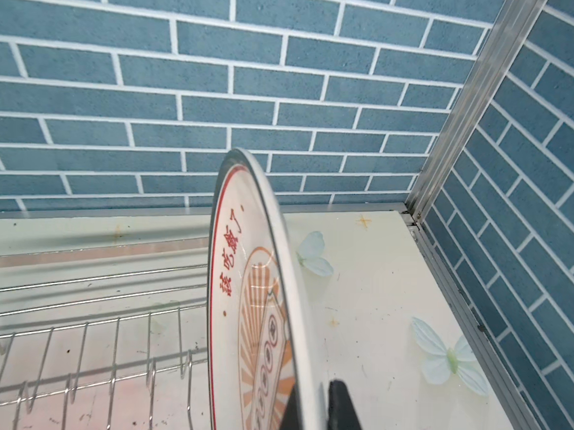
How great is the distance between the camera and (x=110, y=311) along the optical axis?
1.340 ft

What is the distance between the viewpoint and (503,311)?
1.540ft

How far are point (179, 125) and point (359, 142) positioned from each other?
273mm

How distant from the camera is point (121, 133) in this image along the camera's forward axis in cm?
45.6

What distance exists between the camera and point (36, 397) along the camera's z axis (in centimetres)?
34.2

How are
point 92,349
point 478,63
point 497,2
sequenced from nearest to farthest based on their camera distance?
1. point 92,349
2. point 497,2
3. point 478,63

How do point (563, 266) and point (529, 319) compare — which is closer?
point (563, 266)

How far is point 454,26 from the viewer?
0.430 m

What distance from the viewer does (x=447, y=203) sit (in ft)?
1.906

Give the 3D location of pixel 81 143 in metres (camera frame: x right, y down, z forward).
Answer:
(-0.265, -0.087, 0.456)

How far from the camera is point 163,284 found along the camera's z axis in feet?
1.446

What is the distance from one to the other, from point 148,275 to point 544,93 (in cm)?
56.3

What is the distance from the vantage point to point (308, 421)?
0.221 ft

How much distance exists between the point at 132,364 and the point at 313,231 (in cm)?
29.5

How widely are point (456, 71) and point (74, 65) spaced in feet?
1.647

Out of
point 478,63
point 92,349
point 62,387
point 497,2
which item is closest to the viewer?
point 62,387

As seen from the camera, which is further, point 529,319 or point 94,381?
point 529,319

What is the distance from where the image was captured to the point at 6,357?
0.363 meters

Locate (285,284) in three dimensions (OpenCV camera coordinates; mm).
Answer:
(0, 16, 81)

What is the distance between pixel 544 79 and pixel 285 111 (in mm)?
347

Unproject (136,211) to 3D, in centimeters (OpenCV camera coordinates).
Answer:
(-22.4, -0.4, 52.3)

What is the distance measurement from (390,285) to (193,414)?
0.984 ft

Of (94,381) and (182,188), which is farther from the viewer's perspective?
(182,188)
